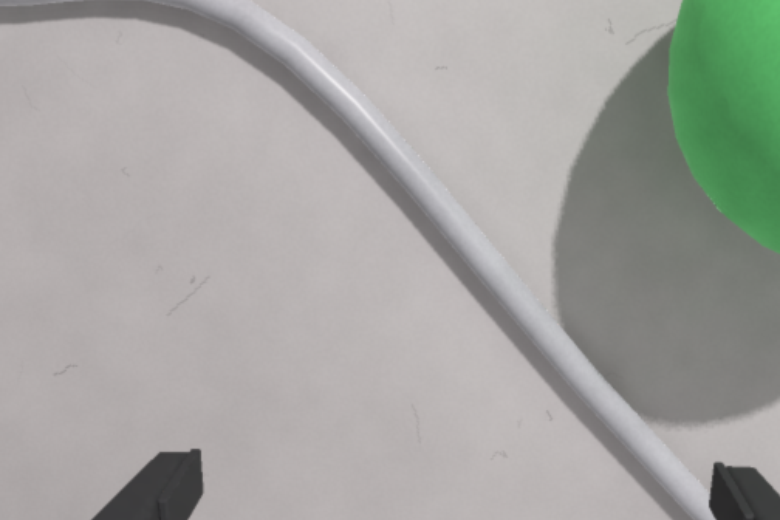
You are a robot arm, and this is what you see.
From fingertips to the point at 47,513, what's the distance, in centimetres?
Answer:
~14.0 centimetres
